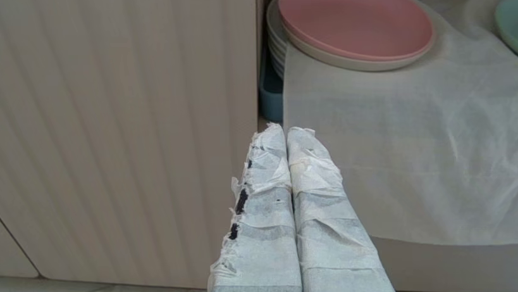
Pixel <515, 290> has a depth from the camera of 0.686 m.
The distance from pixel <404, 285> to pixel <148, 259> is 0.432 m.
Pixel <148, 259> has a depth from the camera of 0.643 m.
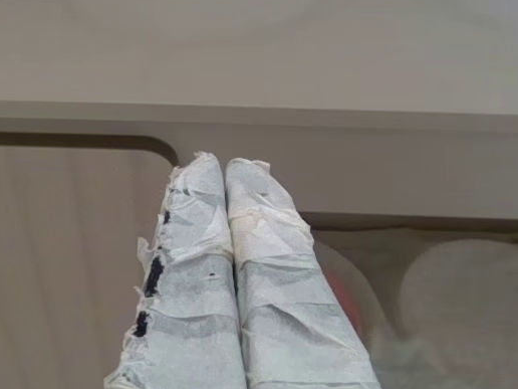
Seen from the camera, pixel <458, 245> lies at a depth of 0.926 m.
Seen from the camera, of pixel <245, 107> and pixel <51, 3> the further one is pixel <51, 3>.
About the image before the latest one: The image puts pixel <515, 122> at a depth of 0.468 m.
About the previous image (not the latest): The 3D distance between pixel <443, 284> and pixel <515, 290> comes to 0.122 m.
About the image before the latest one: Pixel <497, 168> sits 0.496 m from the camera.
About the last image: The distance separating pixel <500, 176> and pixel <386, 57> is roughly 0.114 m.
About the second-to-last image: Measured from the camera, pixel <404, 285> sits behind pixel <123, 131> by 0.225 m.
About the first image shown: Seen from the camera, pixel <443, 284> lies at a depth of 0.685 m.
